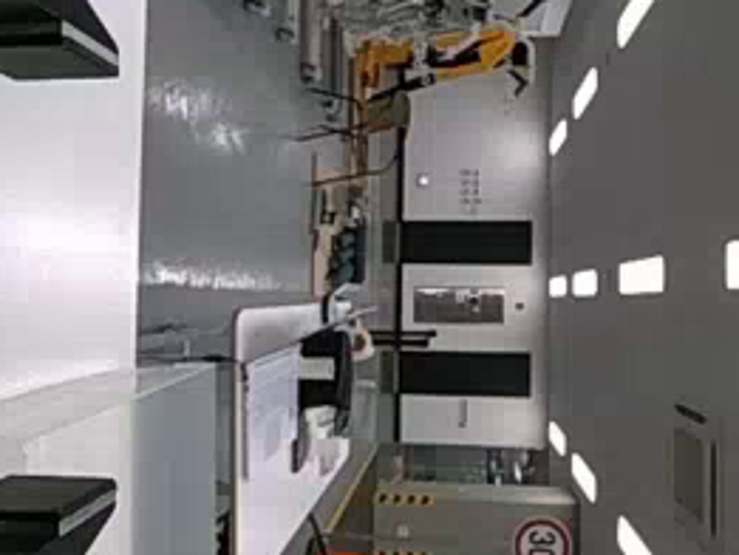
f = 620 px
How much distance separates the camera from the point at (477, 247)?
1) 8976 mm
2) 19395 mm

1

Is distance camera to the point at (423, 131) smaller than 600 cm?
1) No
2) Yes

1

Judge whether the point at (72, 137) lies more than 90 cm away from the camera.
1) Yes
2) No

2

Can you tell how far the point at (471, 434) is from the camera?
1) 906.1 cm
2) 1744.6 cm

1

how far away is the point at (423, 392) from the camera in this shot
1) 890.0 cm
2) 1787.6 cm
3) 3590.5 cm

1

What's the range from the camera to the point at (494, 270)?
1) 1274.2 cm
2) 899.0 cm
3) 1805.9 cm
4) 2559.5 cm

2

